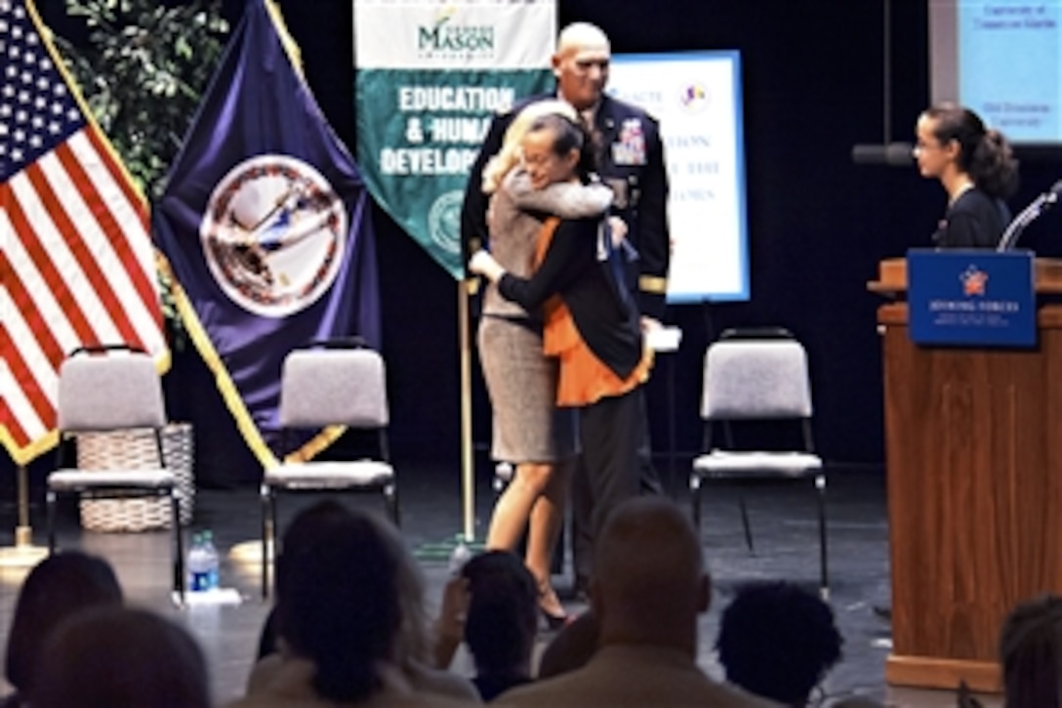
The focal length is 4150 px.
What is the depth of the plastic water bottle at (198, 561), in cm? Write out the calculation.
Endpoints: (197, 531), (199, 591)
Real size ≈ 20.4 cm
Apparent size = sqrt((199 - 197)^2 + (591 - 531)^2) = 60 px
Distance = focal length * real size / apparent size = 4150 * 20.4 / 60 = 1411.0 cm
